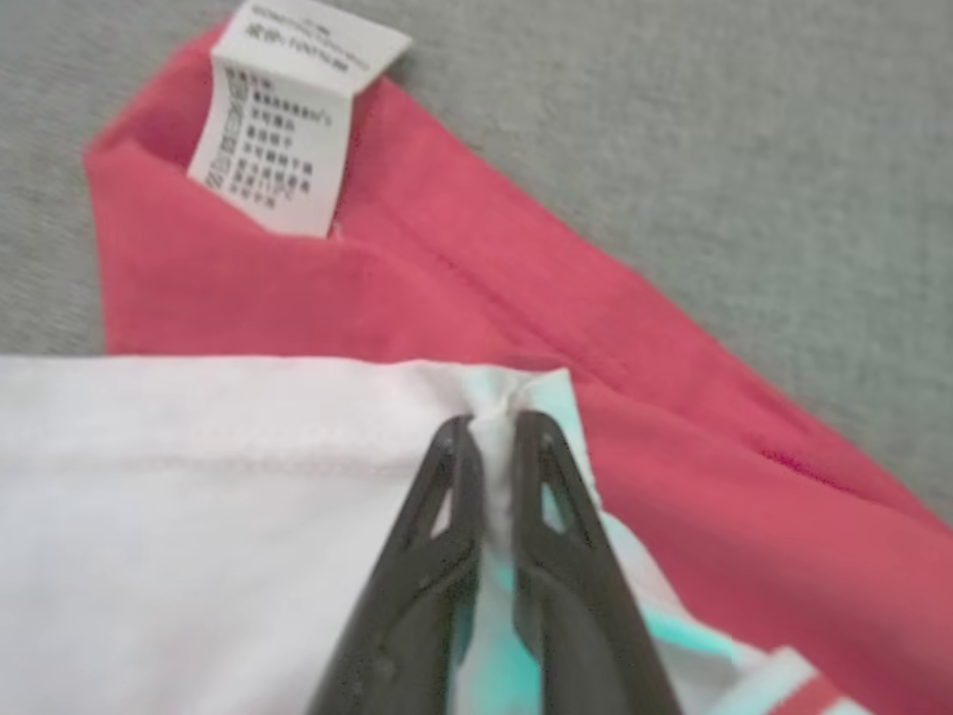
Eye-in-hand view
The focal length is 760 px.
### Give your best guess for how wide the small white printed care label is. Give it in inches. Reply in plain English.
Approximately 1.0 inches.

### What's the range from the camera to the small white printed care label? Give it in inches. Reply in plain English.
Around 5.0 inches.

